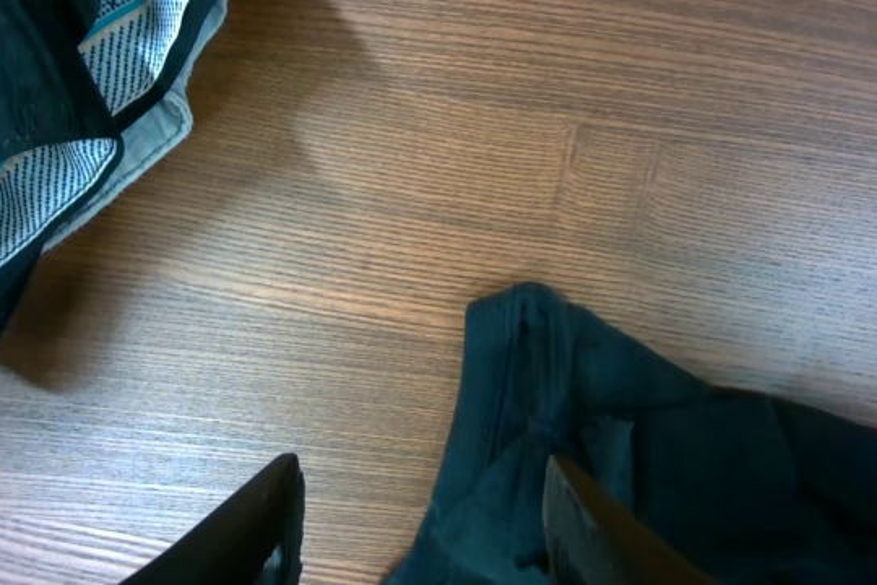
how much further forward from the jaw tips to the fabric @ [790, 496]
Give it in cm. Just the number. 10.4
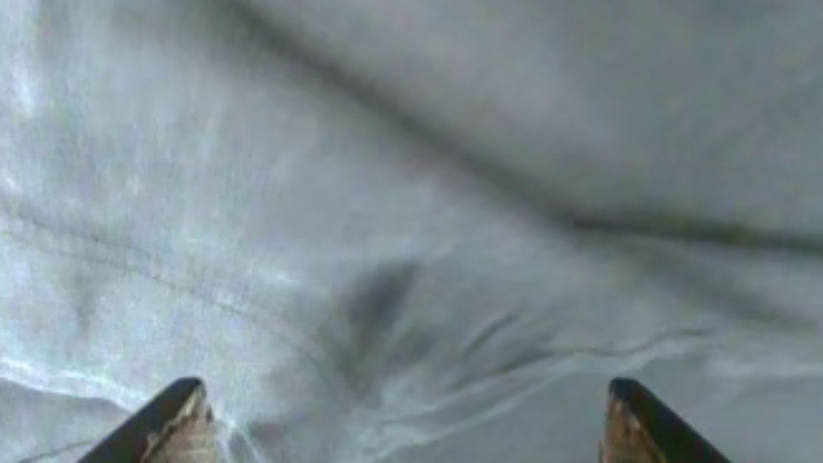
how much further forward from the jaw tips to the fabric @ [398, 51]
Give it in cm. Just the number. 6.3
